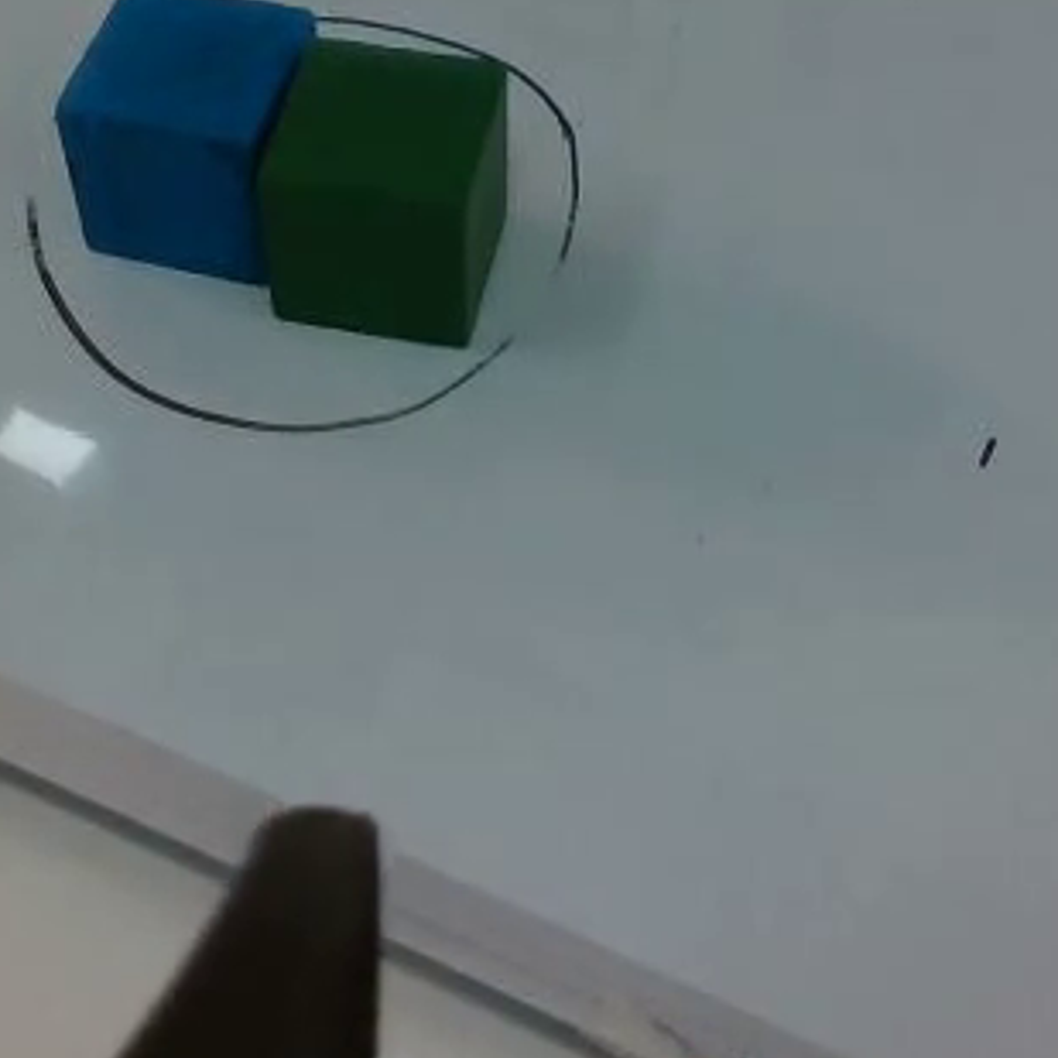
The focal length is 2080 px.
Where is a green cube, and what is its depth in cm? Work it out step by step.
Position in the image: (381, 179)
Endpoints: (362, 330), (402, 52)
Apparent span = sqrt((402 - 362)^2 + (330 - 52)^2) = 281 px
Actual span: about 6.6 cm
Depth = focal length * actual span / apparent span = 2080 * 6.6 / 281 = 48.9 cm
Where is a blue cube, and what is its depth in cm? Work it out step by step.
Position in the image: (169, 104)
Endpoints: (61, 103), (263, 143)
Apparent span = sqrt((263 - 61)^2 + (143 - 103)^2) = 206 px
Actual span: about 5.0 cm
Depth = focal length * actual span / apparent span = 2080 * 5.0 / 206 = 50.5 cm
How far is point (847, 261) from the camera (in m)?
0.51
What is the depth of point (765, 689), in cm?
43.5
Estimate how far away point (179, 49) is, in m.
0.50
